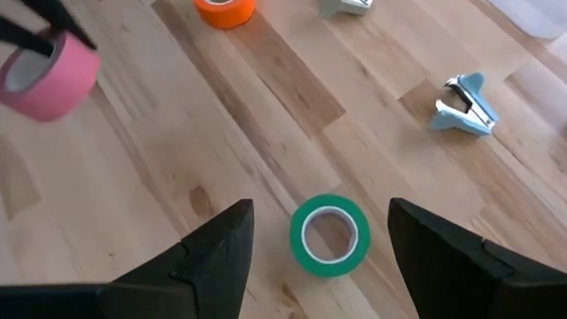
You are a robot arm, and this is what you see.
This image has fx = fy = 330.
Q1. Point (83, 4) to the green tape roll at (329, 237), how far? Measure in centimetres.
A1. 36.6

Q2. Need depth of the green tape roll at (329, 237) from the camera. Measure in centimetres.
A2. 26.7

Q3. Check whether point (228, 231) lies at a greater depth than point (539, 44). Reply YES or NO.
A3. NO

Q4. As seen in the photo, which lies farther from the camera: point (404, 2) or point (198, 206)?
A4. point (404, 2)

